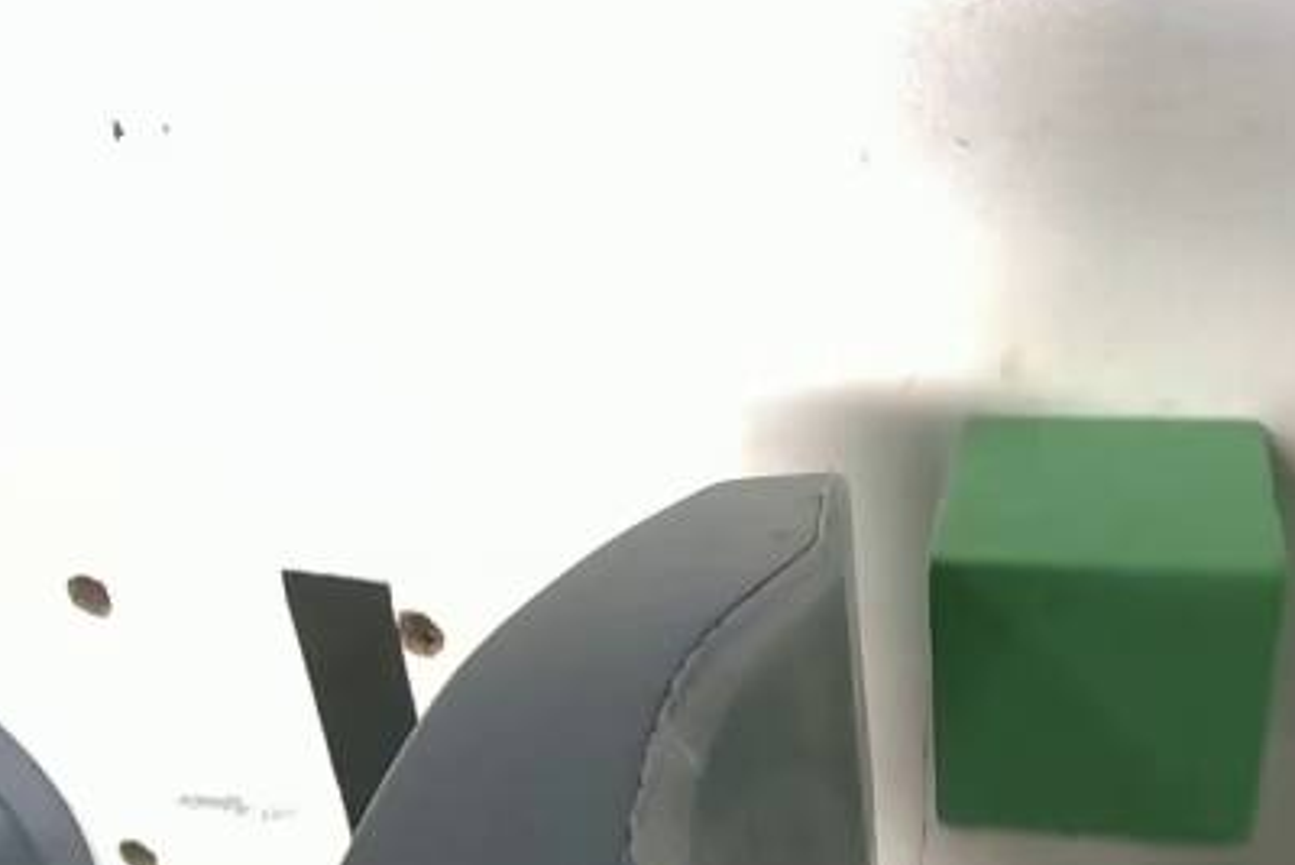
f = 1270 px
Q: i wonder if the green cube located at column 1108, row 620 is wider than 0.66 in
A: yes
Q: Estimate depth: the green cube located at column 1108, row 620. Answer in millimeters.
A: 136 mm
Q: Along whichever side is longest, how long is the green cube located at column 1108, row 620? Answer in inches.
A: 2.2 in
